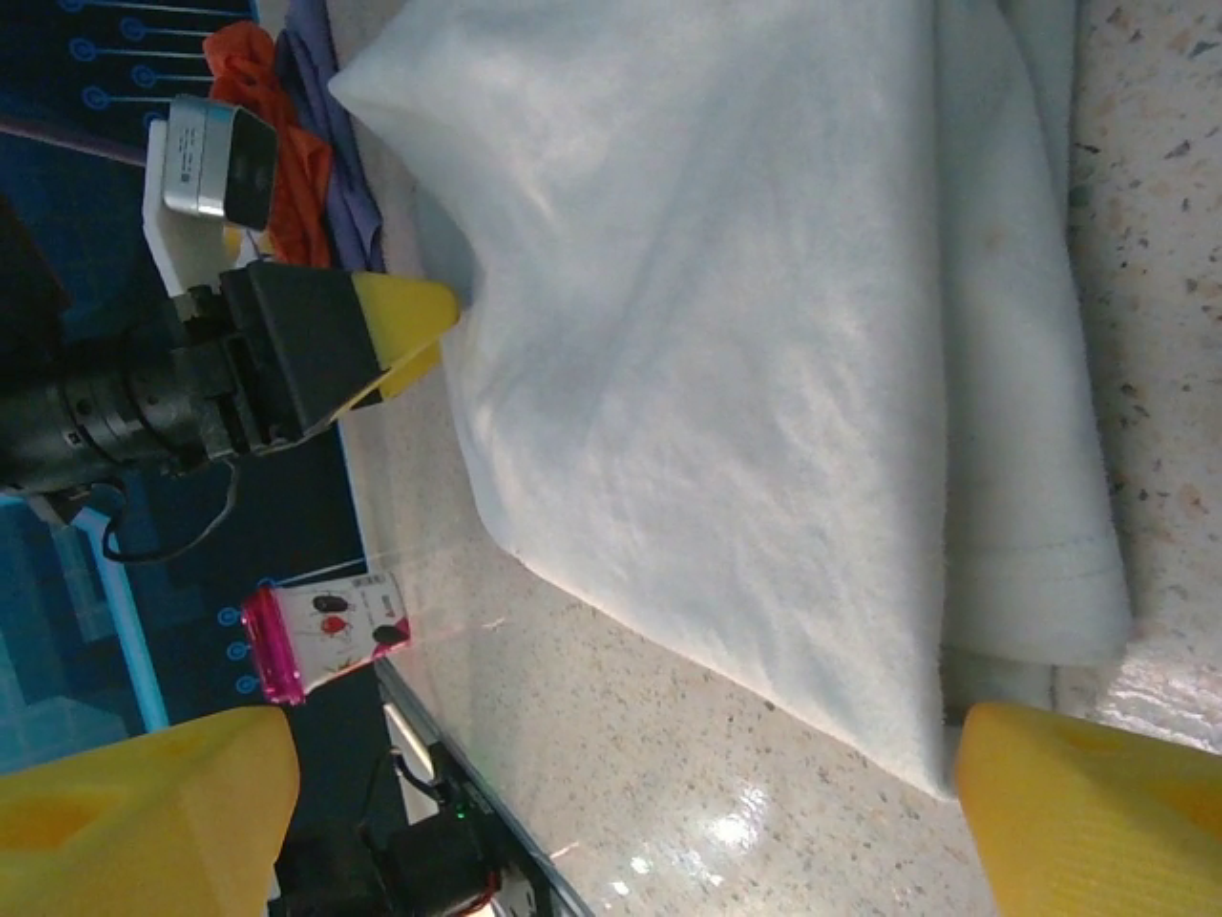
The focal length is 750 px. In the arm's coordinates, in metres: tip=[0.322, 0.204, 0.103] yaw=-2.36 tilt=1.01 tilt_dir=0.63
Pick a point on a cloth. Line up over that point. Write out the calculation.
Cloth: pixel (694, 363)
Spot straight below the gripper: (1017, 569)
Offset right in the picture ≈ -0.071 m
Offset up in the picture ≈ 0.029 m
Picture right, in the arm's axes = (cos(yaw), sin(yaw)) = (cos(-2.36), sin(-2.36)) = (-0.710, -0.704)
Picture up, in the arm's axes = (-sin(yaw), cos(yaw)) = (0.704, -0.710)
Move = offset right × picture right + offset up × picture up = -0.071 × (-0.710, -0.704) + 0.029 × (0.704, -0.710) = (0.071, 0.029) m
Goal = tip + move = (0.322, 0.204) + (0.071, 0.029) = (0.393, 0.233) m
Distance to move = √(0.071² + 0.029²) = 0.077 m
Already lined up (within 0.02 m)? 0.077 ≥ 0.02, so no
